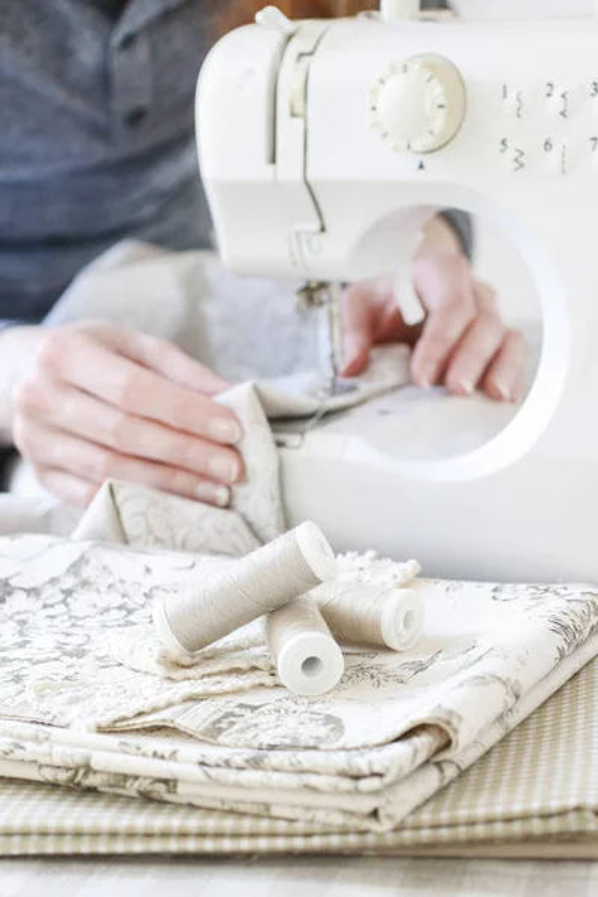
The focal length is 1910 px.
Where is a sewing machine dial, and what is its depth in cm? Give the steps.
Pixel: (419, 103)
Edge pixels: (387, 142), (452, 65)
Size in pixels = √((452 - 387)² + (142 - 65)²) = 101 px
Physical size ≈ 4.1 cm
Depth = focal length × physical size / size in pixels = 1910 × 4.1 / 101 = 77.5 cm
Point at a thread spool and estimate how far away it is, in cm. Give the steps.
Pixel: (247, 589)
Edge pixels: (160, 639), (328, 544)
Size in pixels = √((328 - 160)² + (639 - 544)²) = 193 px
Physical size ≈ 6.8 cm
Depth = focal length × physical size / size in pixels = 1910 × 6.8 / 193 = 67.3 cm
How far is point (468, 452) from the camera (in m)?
0.826
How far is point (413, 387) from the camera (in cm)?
90.5
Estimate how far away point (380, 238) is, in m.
0.839
